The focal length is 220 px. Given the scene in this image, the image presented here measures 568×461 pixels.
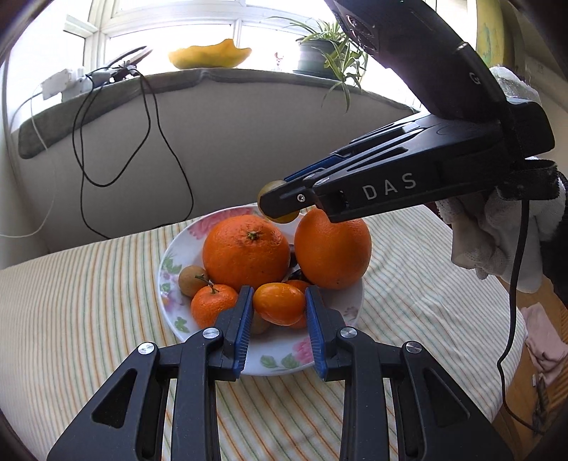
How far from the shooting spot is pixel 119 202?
362 millimetres

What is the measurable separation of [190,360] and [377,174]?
8.8 centimetres

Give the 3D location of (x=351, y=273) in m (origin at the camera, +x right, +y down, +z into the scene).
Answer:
(0.051, 0.027, 0.149)

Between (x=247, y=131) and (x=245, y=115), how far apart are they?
0.034 m

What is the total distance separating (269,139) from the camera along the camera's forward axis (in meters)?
0.445

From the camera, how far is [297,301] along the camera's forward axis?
0.358 feet

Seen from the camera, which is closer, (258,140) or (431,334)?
(431,334)

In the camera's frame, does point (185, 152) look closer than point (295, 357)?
No

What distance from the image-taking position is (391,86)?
130.5cm

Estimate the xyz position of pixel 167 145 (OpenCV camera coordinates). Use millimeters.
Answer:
(-214, -171, 351)

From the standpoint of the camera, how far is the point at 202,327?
0.428 ft

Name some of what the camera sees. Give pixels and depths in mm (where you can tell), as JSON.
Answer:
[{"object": "potted plant", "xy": [320, 53]}, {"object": "yellow dish", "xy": [209, 53], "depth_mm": 284}, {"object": "grey padded ledge", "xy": [213, 75], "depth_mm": 300}, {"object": "table", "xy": [71, 319]}, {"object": "small mandarin", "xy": [209, 309], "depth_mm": 129}, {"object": "flowered white plate", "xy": [284, 362], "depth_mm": 125}]

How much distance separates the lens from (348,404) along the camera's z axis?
0.050 m

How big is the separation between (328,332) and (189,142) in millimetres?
412

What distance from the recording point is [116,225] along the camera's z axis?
0.384 metres

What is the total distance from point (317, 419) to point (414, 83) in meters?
0.208

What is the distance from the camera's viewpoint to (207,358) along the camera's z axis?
6.6cm

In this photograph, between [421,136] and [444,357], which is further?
[444,357]
